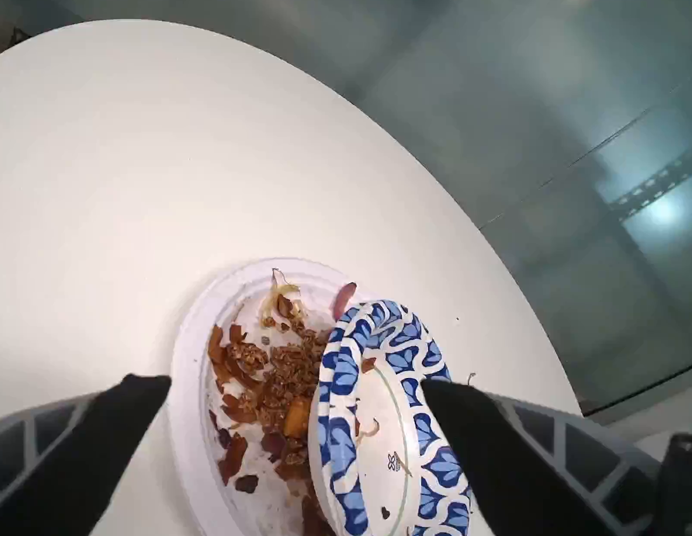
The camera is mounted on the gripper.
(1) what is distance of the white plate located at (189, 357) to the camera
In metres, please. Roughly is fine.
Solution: Looks like 0.22 m.
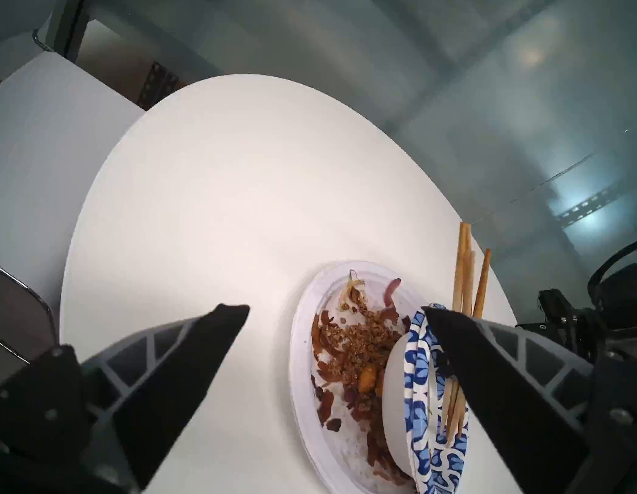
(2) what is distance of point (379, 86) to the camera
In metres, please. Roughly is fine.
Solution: Looks like 0.75 m.
